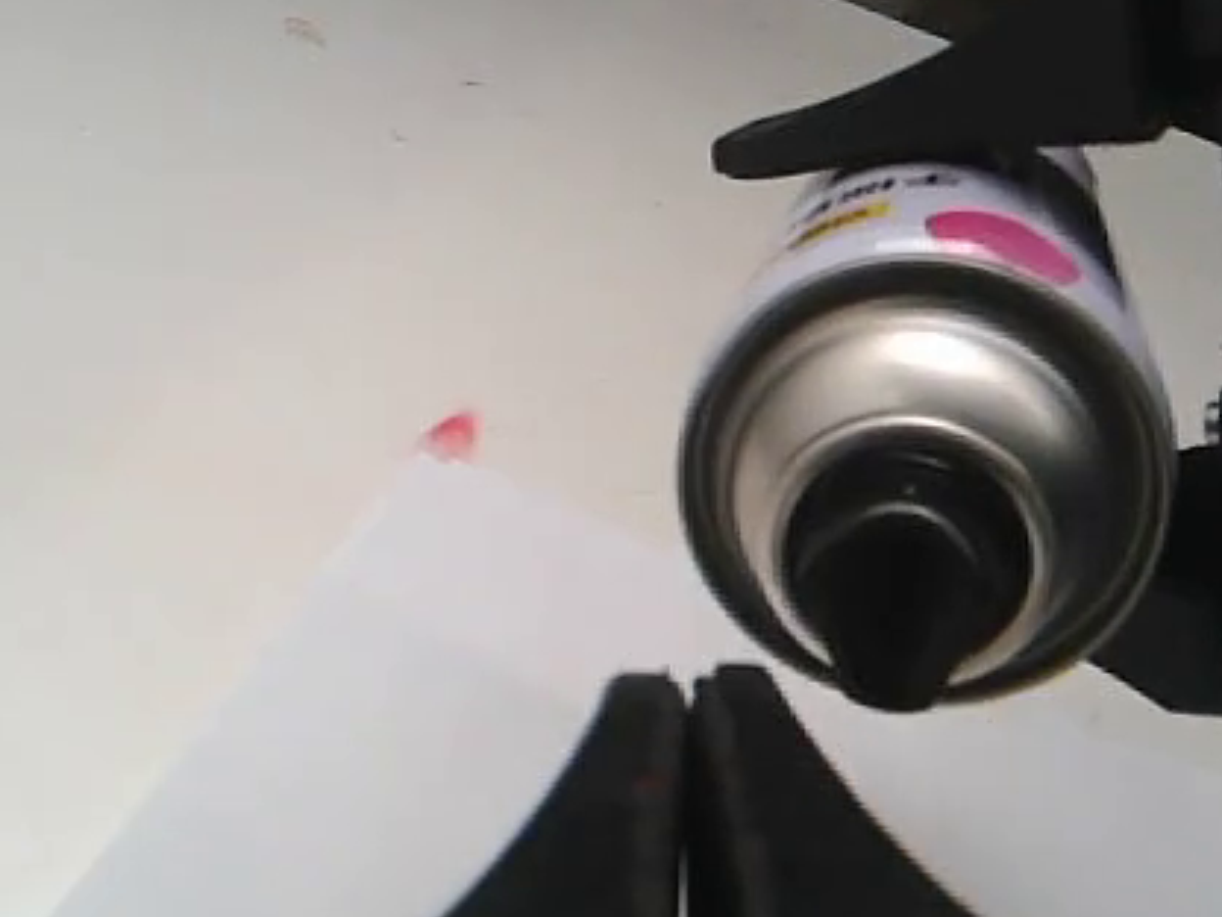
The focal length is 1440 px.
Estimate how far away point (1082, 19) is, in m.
0.183
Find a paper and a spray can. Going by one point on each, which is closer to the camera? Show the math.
Paper: pixel (395, 739), depth ≈ 31.6 cm
Spray can: pixel (929, 445), depth ≈ 15.3 cm
Compare the depths: 15.3 < 31.6
Answer: spray can
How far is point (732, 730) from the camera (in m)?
0.103
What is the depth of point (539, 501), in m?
0.393
